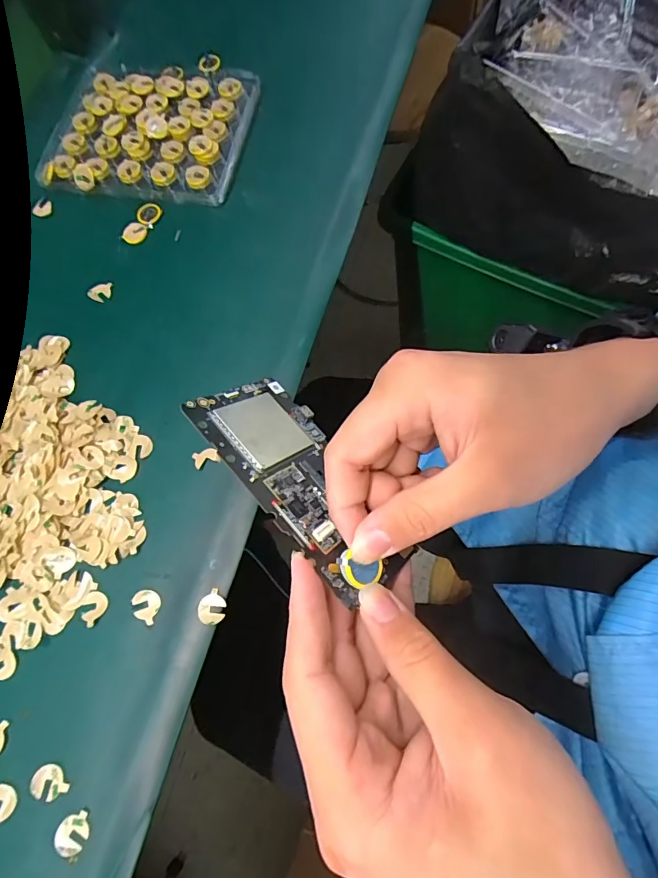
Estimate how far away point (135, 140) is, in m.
0.376
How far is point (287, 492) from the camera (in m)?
0.215
